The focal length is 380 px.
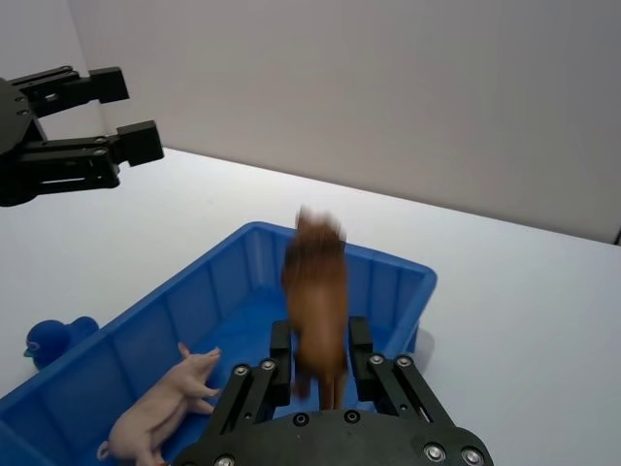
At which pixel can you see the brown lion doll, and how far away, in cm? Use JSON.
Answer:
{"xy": [316, 286], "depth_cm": 16.1}

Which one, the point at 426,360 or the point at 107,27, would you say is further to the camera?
the point at 107,27

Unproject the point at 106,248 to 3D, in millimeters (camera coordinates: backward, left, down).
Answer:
(-465, 248, 18)

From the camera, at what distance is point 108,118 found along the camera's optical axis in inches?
30.73

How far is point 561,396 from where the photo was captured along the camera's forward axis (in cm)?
27.4

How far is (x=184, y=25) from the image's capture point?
0.575 m

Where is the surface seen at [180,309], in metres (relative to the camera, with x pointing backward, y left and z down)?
(-0.290, 0.097, 0.058)

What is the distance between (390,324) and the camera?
0.325 meters

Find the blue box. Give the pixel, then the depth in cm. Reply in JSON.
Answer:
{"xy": [398, 265], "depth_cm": 29.2}

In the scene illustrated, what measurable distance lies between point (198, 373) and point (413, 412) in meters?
0.180

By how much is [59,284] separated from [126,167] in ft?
0.953

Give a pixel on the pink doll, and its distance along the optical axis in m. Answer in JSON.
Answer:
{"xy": [165, 404], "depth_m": 0.231}

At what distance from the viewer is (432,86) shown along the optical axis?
0.455 m

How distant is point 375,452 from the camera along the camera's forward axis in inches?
3.69

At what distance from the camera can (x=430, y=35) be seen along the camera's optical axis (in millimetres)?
433

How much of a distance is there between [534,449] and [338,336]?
0.189 metres

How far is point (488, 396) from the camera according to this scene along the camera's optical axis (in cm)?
27.7

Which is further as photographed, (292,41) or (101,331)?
(292,41)

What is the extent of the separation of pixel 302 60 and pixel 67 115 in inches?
18.99

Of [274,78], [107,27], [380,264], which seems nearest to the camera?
[380,264]
